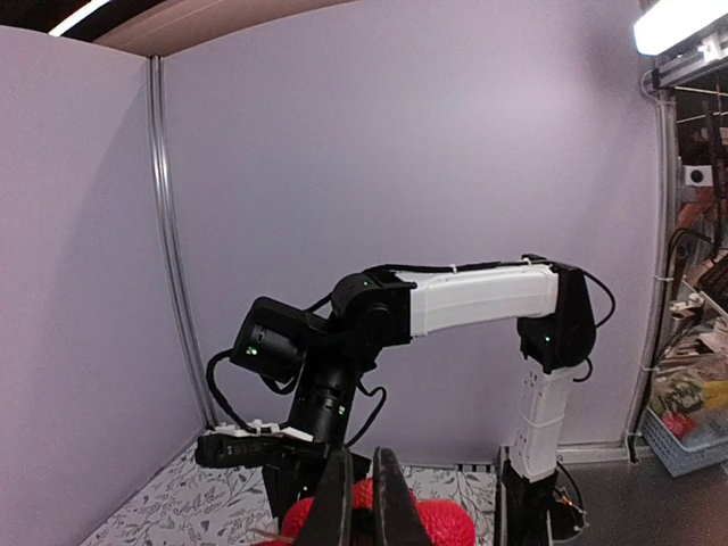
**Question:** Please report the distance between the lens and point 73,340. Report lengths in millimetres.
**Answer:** ~578 millimetres

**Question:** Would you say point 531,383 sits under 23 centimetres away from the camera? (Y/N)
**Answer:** N

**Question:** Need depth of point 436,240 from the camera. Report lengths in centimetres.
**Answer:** ~68.2 centimetres

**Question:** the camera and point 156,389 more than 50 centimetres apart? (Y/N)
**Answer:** Y

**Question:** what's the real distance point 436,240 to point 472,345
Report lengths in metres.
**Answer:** ~0.213 metres

